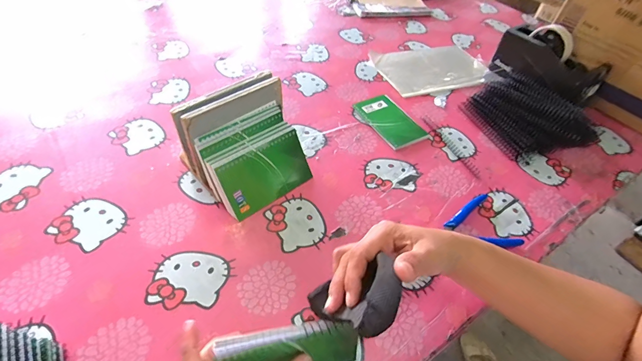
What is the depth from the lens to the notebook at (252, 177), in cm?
46.2
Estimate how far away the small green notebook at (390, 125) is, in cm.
60.9
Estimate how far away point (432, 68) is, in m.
0.74
